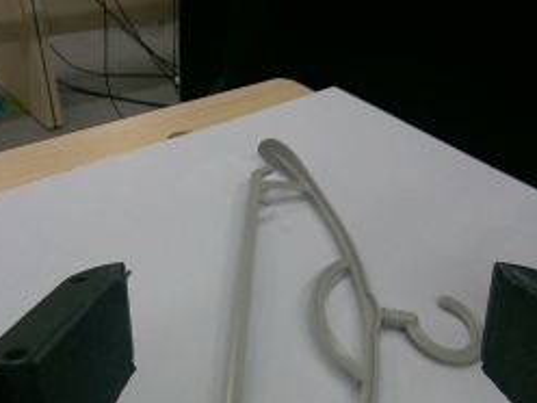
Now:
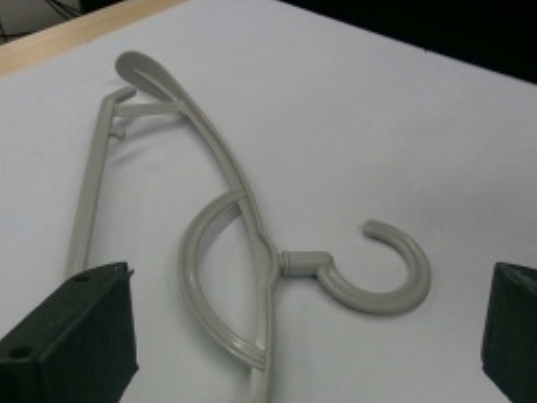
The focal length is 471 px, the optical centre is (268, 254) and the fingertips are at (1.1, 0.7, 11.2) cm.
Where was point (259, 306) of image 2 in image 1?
[365, 342]
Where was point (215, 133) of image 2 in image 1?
[332, 211]
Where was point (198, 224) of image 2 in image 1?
[324, 275]
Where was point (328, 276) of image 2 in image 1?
[414, 330]
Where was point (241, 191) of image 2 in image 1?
[352, 259]
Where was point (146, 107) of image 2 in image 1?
[280, 183]
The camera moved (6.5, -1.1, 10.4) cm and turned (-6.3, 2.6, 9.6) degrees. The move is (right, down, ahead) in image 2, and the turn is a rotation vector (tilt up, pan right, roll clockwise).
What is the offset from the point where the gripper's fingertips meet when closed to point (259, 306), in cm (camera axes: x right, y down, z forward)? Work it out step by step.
Match in image 1: (365, 342)
Lens distortion: small
With the camera's turn undone = (365, 342) rotated by (6.3, -2.6, -9.6) degrees = (351, 274)
Disparity in x = 351 − 259 = 92 px
Pixels from centre = 351 − 268 = 83 px
Depth = (focal length × move right − pixels from centre × move ahead) / disparity = (471 × 6.5 − 83 × 10.4) / 92 = (3061.5 − 863.2) / 92 = 2198.3 / 92 = 23.9 cm
Right of the camera = (x − centre x) × depth / focal length = (259 − 268) × 23.9 / 471 = -0.5 cm
Down from the camera = (y − centre y) × depth / focal length = (306 − 254) × 23.9 / 471 = 2.6 cm
Offset = (right, down, depth) − fingertips = (-0.5, 2.6, 23.9) − (1.1, 0.7, 11.2) = (-1.6, 1.9, 12.7) cm
If I closed now, would that point be between the fingertips? no
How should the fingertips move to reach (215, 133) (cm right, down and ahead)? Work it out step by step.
Match in image 1: (332, 211)
Lens distortion: small
With the camera's turn undone = (332, 211) rotated by (6.3, -2.6, -9.6) degrees = (299, 150)
Disparity in x = 299 − 215 = 84 px
Pixels from centre = 299 − 268 = 31 px
Depth = (focal length × move right − pixels from centre × move ahead) / disparity = (471 × 6.5 − 31 × 10.4) / 84 = (3061.5 − 322.4) / 84 = 2739.1 / 84 = 32.6 cm
Right of the camera = (x − centre x) × depth / focal length = (215 − 268) × 32.6 / 471 = -3.7 cm
Down from the camera = (y − centre y) × depth / focal length = (133 − 254) × 32.6 / 471 = -8.4 cm
Offset = (right, down, depth) − fingertips = (-3.7, -8.4, 32.6) − (1.1, 0.7, 11.2) = (-4.8, -9.1, 21.4) cm
If I closed now, would that point be between the fingertips? no
